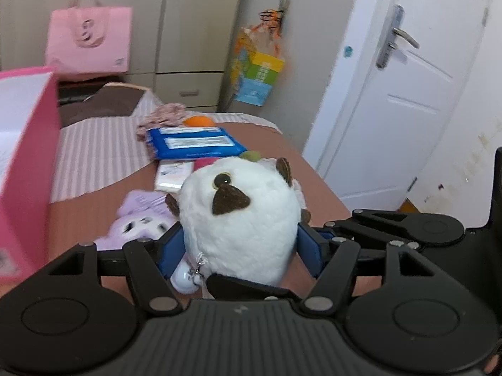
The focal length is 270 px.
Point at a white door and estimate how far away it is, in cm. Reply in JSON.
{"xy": [403, 82], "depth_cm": 80.3}
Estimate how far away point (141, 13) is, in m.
0.879
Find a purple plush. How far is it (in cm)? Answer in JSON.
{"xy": [137, 223], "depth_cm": 23.2}
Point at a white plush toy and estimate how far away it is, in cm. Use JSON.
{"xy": [240, 220], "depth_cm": 12.7}
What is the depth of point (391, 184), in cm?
123.2
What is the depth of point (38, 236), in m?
0.189
